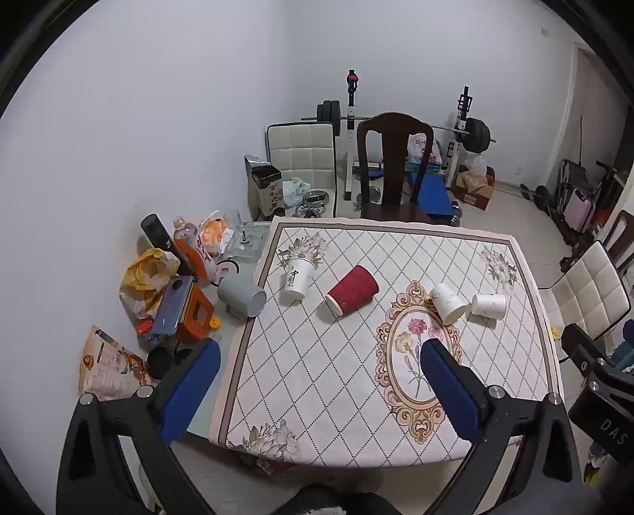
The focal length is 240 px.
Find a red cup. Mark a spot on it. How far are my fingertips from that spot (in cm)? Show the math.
Where the fingertips would meet: pixel (317, 331), depth ≈ 13.1 cm
Red cup: pixel (355, 290), depth ≈ 54.9 cm
Ahead = object depth − fingertip depth = 54.9 − 13.1 = 41.8 cm
Right of the fingertips ≈ 8.5 cm
Down from the fingertips ≈ 1.6 cm
Straight-line distance = √(ahead² + right² + down²) = √(41.8² + 8.5² + 1.6²) = 42.7 cm
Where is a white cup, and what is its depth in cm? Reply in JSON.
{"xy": [450, 304], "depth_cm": 50.5}
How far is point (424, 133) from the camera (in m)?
1.060
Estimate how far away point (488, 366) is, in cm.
45.1
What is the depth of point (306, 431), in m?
0.415
